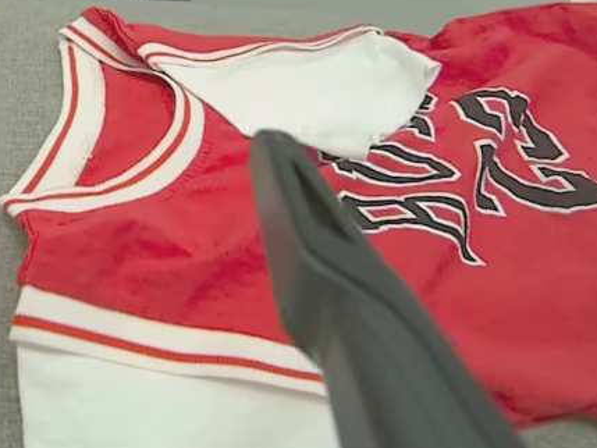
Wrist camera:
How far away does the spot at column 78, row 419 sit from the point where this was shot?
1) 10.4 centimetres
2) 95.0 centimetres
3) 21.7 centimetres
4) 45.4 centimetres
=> 3
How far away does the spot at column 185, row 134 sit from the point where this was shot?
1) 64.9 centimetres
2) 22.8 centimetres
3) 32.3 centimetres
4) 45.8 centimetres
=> 3
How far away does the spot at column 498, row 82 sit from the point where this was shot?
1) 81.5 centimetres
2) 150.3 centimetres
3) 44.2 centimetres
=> 3
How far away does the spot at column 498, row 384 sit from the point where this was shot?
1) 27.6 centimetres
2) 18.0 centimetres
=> 1
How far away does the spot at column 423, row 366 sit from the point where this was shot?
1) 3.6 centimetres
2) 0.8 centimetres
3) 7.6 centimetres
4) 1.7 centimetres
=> 3
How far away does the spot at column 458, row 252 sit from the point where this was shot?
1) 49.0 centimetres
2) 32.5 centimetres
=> 2
